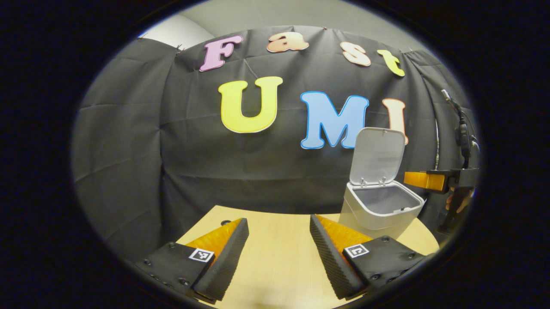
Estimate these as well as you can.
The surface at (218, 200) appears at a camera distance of 765 mm.
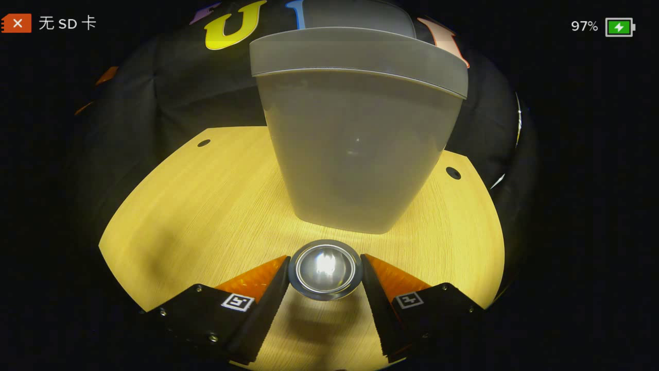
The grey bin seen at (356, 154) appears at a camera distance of 144 mm.
